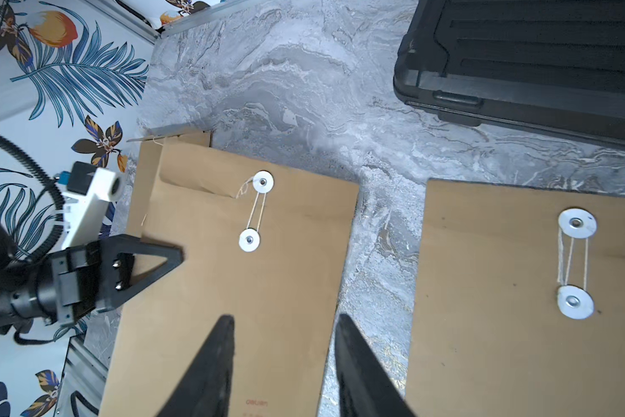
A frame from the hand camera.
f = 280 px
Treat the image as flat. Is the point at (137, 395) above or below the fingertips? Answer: below
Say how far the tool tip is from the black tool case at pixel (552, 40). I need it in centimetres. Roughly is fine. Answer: 30
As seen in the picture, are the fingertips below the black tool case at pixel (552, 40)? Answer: yes
